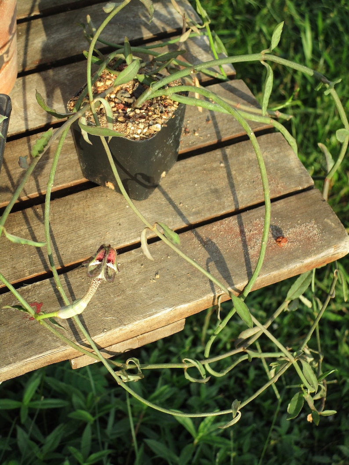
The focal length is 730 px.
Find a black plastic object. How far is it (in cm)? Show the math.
Location: (132, 157)
Edges: (81, 167), (179, 147)
Apparent span = sqrt((179 - 81)^2 + (167 - 147)^2) = 100 px
Physical span: about 9.3 cm
Depth = focal length * physical span / apparent span = 730 * 9.3 / 100 = 67.9 cm
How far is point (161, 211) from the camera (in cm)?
71.6
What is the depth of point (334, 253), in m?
0.72
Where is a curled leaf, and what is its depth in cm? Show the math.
Location: (145, 244)
Edges: (143, 229), (149, 259)
Apparent span = sqrt((149 - 143)^2 + (259 - 229)^2) = 31 px
Physical span: about 2.6 cm
Depth = focal length * physical span / apparent span = 730 * 2.6 / 31 = 61.2 cm
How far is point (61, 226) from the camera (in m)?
0.71
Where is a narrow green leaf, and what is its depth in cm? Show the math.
Location: (267, 87)
Edges: (264, 115), (269, 64)
Apparent span = sqrt((269 - 264)^2 + (115 - 64)^2) = 51 px
Physical span: about 4.5 cm
Depth = focal length * physical span / apparent span = 730 * 4.5 / 51 = 64.4 cm
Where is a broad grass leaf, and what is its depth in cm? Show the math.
Location: (48, 403)
Edges: (29, 404), (68, 403)
Apparent span = sqrt((68 - 29)^2 + (404 - 403)^2) = 39 px
Physical span: about 4.3 cm
Depth = focal length * physical span / apparent span = 730 * 4.3 / 39 = 80.5 cm
